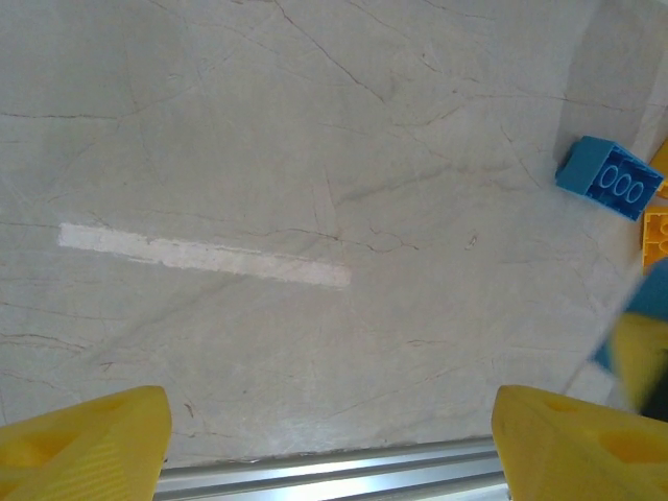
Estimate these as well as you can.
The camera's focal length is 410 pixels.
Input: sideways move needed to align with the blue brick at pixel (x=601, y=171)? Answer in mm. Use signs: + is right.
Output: 152
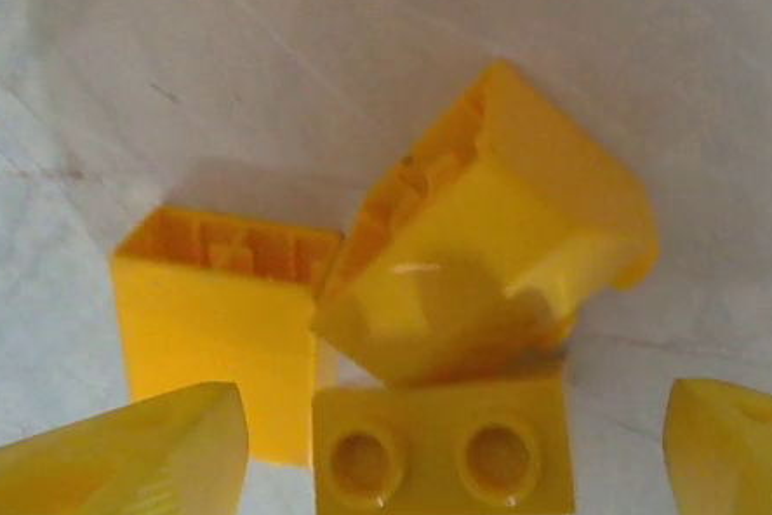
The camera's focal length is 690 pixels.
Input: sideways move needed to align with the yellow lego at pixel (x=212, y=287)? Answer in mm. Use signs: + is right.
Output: -35
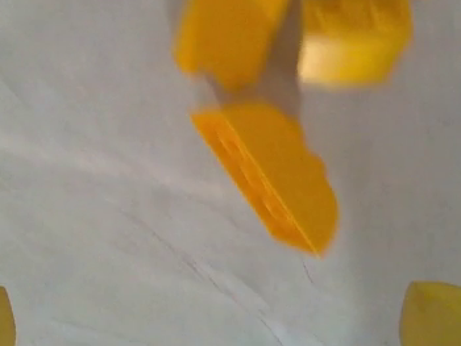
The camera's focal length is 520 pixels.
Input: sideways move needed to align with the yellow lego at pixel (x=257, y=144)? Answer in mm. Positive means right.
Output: 19
